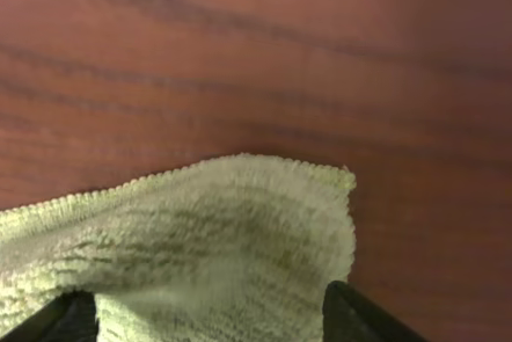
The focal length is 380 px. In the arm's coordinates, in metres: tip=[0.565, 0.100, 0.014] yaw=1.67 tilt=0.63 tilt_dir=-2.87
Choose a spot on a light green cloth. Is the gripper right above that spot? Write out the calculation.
Light green cloth: at (206, 248)
Spot straight below the gripper: (213, 299)
Gap right in the image ≈ -0.001 m
Gap up in the image ≈ 0.015 m
Image right, in the arm's axes = (cos(yaw), sin(yaw)) = (cos(1.67), sin(1.67)) = (-0.099, 0.995)
Image up, in the arm's axes = (-sin(yaw), cos(yaw)) = (-0.995, -0.099)
Move = gap right × image right + gap up × image up = -0.001 × (-0.099, 0.995) + 0.015 × (-0.995, -0.099) = (-0.015, -0.002) m
New position = tip + move = (0.565, 0.100) + (-0.015, -0.002) = (0.550, 0.098) m
Distance to move = √((-0.015)² + (-0.002)²) = 0.015 m
Lined up (within 0.02 m)? 0.015 < 0.02, so yes
